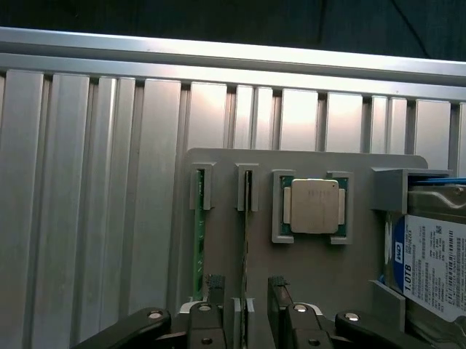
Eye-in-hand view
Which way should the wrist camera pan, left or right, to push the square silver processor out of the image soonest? left
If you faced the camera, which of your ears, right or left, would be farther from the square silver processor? right
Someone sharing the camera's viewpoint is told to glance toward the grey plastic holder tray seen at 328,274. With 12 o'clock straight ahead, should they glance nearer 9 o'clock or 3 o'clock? 3 o'clock
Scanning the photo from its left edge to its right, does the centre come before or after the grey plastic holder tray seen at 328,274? before
